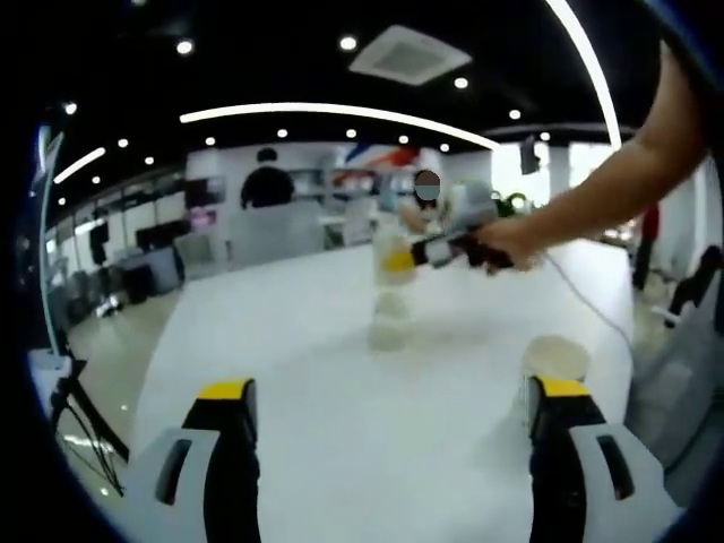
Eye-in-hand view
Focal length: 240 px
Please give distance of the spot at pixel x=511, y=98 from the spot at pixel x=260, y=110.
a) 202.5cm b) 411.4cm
b

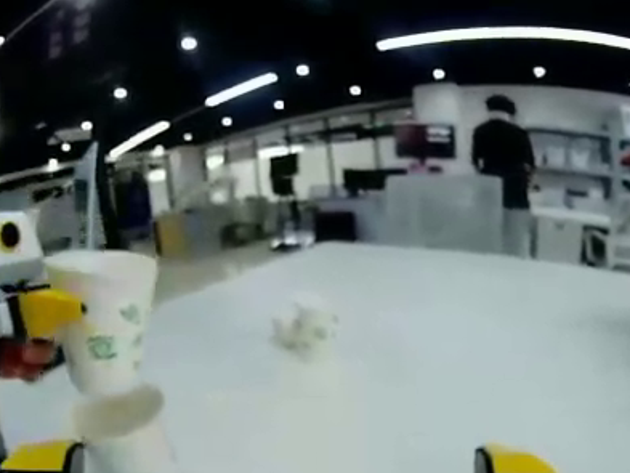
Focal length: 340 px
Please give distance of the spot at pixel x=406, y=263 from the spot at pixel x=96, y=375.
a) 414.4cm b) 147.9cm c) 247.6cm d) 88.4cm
d

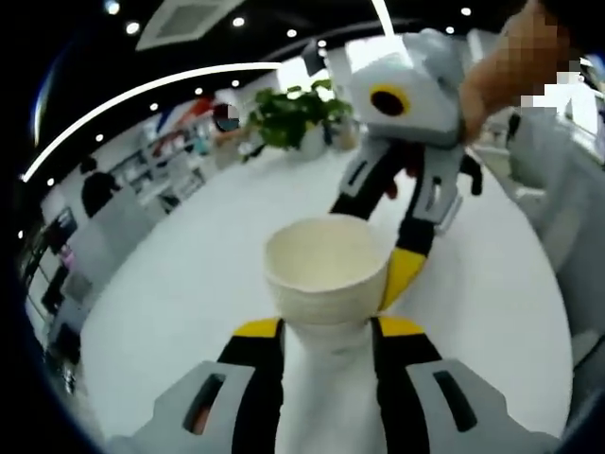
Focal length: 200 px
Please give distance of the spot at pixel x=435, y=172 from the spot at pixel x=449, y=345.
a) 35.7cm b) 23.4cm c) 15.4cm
c

